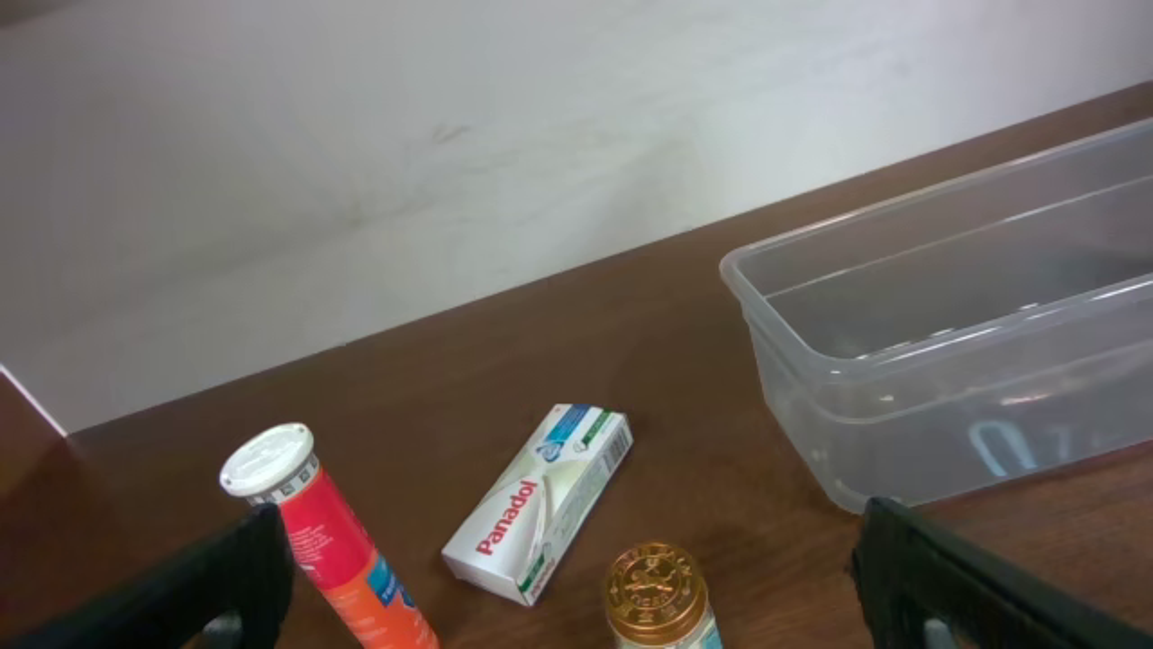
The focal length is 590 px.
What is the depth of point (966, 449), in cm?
25.2
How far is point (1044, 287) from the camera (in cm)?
35.8
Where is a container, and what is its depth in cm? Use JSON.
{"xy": [950, 307], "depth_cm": 35.6}
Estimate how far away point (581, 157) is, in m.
0.575
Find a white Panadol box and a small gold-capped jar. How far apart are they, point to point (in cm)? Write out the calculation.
White Panadol box: at (507, 548), depth ≈ 28.7 cm
Small gold-capped jar: at (658, 606), depth ≈ 20.7 cm
Difference in the image plane ≈ 6.4 cm
Depth difference = 28.7 − 20.7 = 8.0 cm
Total distance = √(difference in the image plane² + depth difference²) = √(6.4² + 8.0²) = 10.2 cm
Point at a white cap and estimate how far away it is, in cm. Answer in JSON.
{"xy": [265, 460], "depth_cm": 20.1}
